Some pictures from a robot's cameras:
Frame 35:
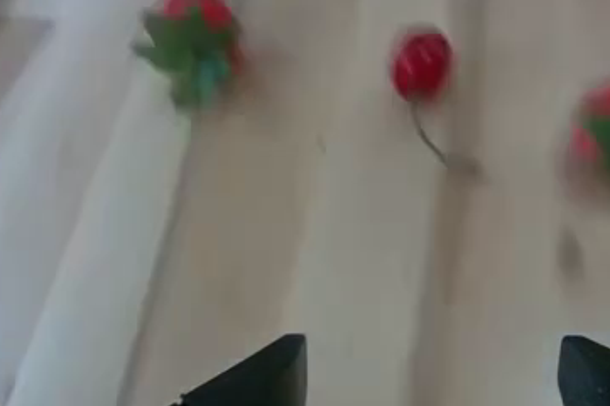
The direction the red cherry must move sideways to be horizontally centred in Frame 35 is left.
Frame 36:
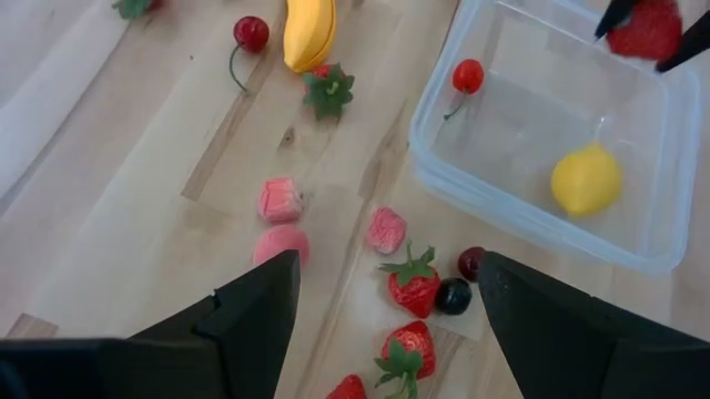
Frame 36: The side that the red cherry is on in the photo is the right.
